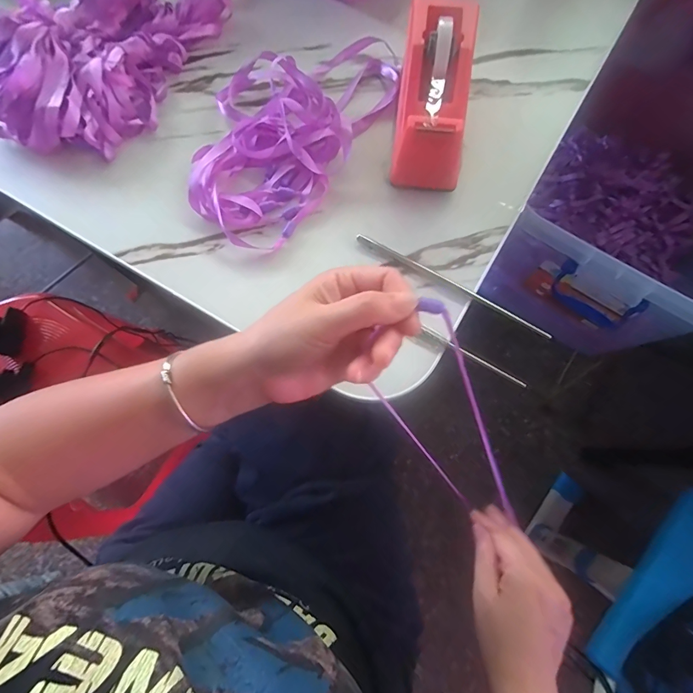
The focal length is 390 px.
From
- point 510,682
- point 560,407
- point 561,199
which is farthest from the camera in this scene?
point 560,407

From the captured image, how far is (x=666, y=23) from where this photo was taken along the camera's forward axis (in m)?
0.607

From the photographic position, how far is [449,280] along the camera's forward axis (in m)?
0.345

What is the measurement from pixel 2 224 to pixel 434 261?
137.0cm

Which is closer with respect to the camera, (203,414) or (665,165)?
(203,414)

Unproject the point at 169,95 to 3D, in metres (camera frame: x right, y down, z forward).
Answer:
(-0.182, -0.258, 0.403)

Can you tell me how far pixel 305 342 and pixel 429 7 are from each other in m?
0.325

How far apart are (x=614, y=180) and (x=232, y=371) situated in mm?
714

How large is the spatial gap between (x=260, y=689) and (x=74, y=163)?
457 mm

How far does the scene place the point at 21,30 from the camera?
36.5 centimetres

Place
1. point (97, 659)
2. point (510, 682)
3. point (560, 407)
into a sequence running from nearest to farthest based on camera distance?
point (97, 659) → point (510, 682) → point (560, 407)

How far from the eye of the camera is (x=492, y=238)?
0.355 meters

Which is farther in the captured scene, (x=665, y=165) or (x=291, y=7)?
(x=665, y=165)

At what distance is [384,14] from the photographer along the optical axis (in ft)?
1.442

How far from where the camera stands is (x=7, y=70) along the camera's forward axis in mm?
365

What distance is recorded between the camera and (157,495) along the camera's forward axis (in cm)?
47.2

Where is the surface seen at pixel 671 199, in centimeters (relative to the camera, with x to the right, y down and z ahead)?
(53.8, -24.3, 65.1)

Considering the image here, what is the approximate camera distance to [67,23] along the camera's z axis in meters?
0.389

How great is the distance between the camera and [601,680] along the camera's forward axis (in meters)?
0.529

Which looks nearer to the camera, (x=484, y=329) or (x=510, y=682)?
(x=510, y=682)

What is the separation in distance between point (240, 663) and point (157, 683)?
1.60 inches

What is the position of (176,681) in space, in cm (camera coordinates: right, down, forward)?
(-7.9, 15.5, 18.1)

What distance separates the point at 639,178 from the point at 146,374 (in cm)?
78.2
